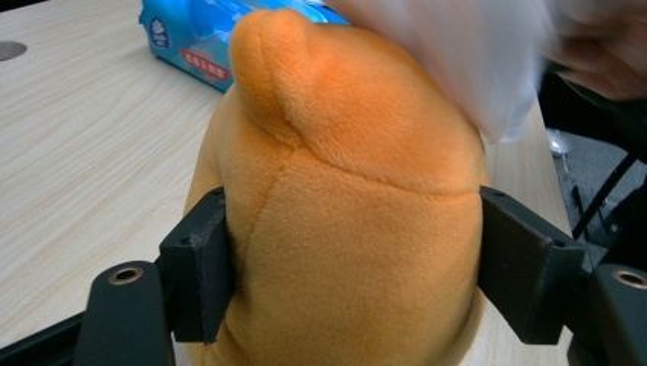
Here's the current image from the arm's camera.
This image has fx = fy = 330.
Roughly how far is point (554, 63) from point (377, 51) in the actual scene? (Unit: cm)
15.5cm.
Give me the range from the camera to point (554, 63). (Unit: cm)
17.2cm.
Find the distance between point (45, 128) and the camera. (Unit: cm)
24.2cm.
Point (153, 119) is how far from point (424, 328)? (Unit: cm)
26.3cm.
